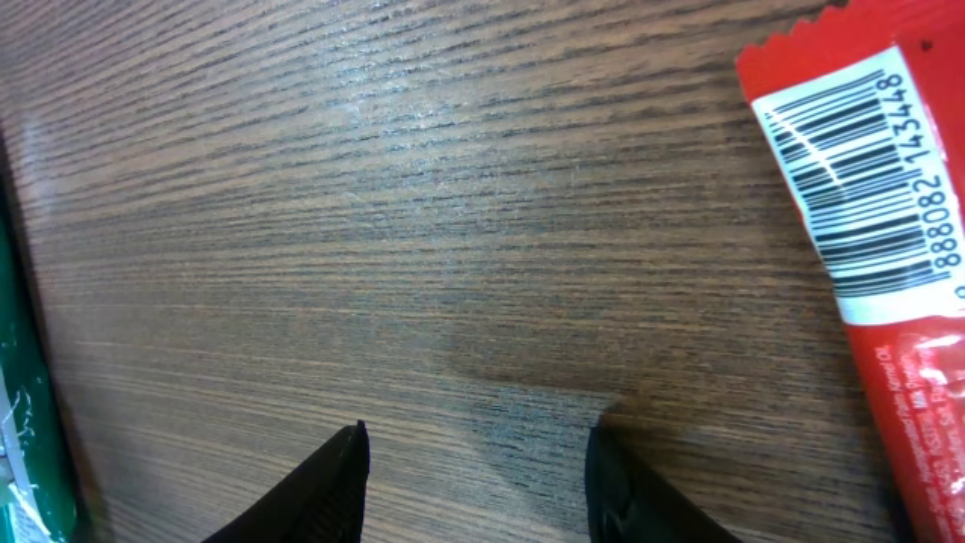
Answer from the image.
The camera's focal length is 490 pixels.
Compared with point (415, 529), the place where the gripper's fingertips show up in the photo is higher.
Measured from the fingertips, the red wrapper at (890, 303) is 6.9cm away.
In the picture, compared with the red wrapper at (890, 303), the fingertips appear lower.
